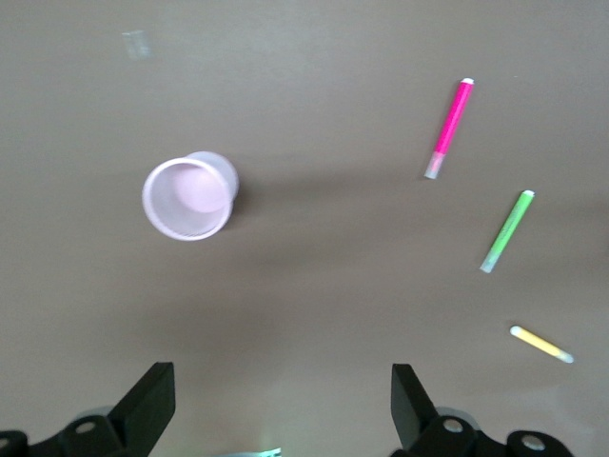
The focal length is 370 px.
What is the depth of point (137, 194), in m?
0.477
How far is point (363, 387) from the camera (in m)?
0.624
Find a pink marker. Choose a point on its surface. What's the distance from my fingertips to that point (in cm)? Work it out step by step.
Where the fingertips would meet: at (284, 372), depth ≈ 16.4 cm
Pink marker: at (466, 86), depth ≈ 45.8 cm
Ahead = object depth − fingertip depth = 45.8 − 16.4 = 29.4 cm
Right of the fingertips ≈ 20.9 cm
Down from the fingertips ≈ -24.5 cm
Distance = √(ahead² + right² + down²) = √(29.4² + 20.9² + (-24.5)²) = 43.6 cm
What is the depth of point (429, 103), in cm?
46.8
